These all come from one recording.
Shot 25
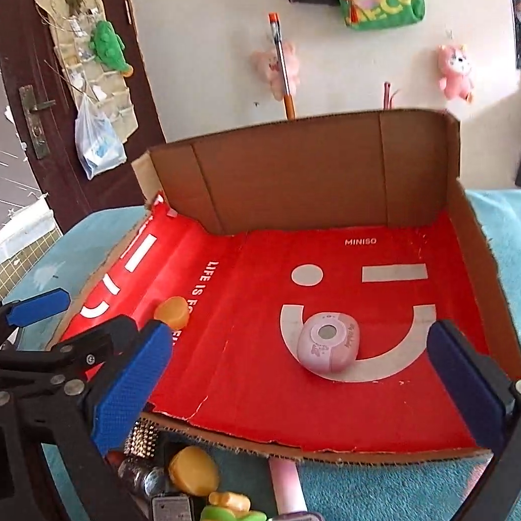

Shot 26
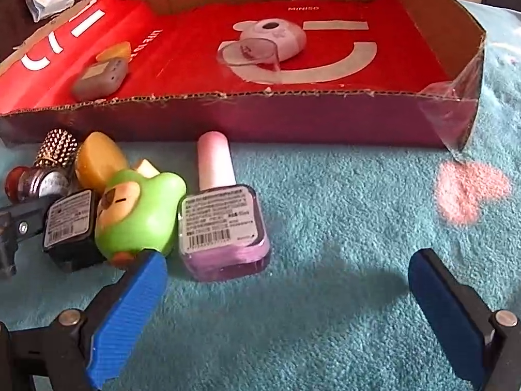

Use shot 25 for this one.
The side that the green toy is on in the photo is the left.
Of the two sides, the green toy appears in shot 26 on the left.
